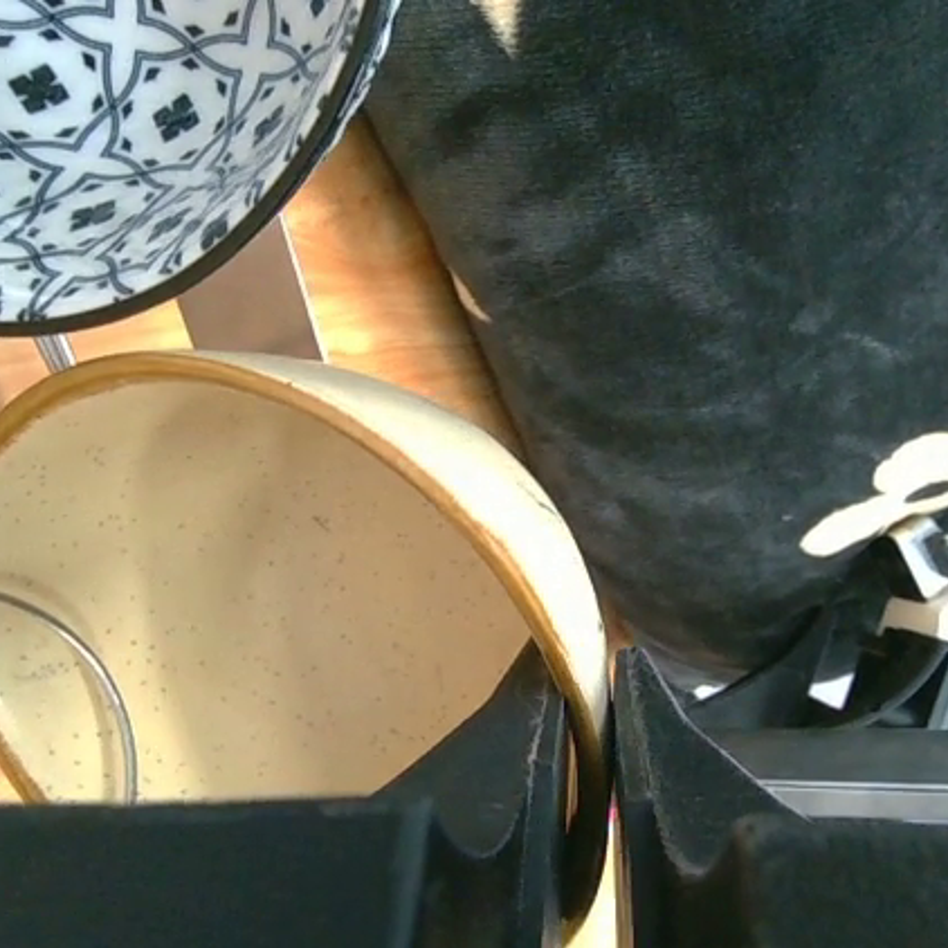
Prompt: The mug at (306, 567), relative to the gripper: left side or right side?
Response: left

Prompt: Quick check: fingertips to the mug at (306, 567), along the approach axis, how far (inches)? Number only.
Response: 0.6

